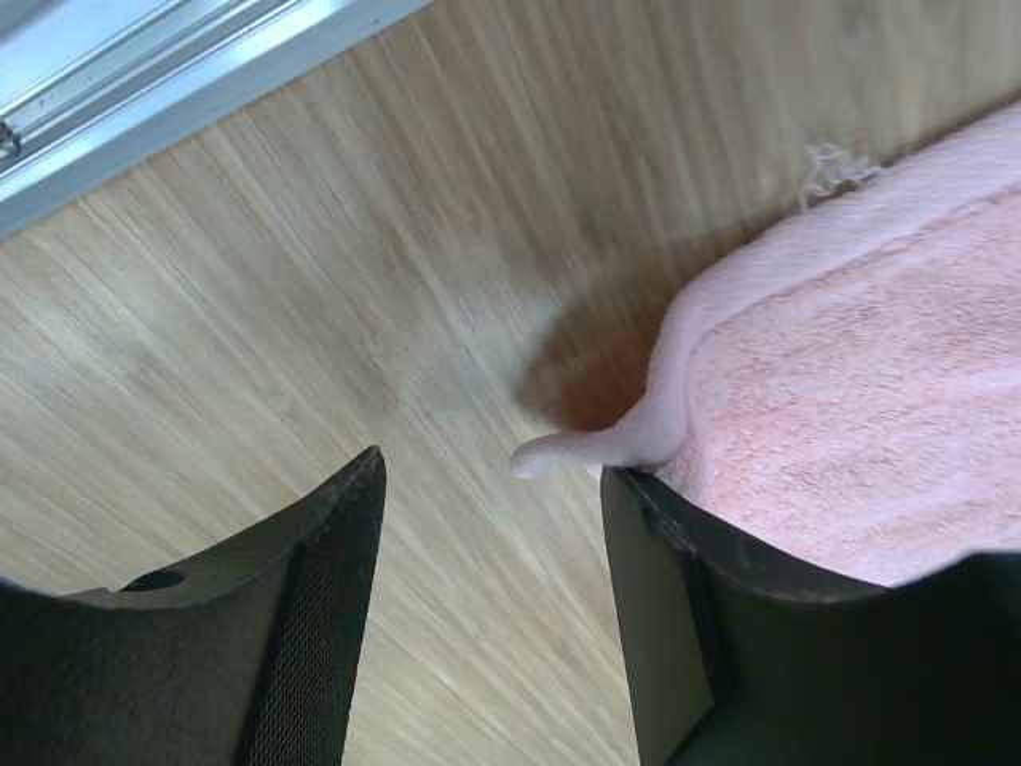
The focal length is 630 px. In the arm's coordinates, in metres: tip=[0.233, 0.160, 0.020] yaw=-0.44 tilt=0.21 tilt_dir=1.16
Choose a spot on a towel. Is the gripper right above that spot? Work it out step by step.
Towel: pixel (831, 402)
Where the gripper would land: (498, 426)
Gap right in the picture ≈ 0.081 m
Gap up in the picture ≈ 0.011 m
Picture right, in the arm's axes = (cos(yaw), sin(yaw)) = (cos(-0.44), sin(-0.44)) = (0.905, -0.426)
Picture up, in the arm's axes = (-sin(yaw), cos(yaw)) = (0.426, 0.905)
Move = gap right × picture right + gap up × picture up = 0.081 × (0.905, -0.426) + 0.011 × (0.426, 0.905) = (0.078, -0.025) m
Target = tip + move = (0.233, 0.160) + (0.078, -0.025) = (0.311, 0.135) m
Length of the move = √(0.078² + (-0.025)²) = 0.082 m
Lined up (within 0.02 m)? 0.082 ≥ 0.02, so no
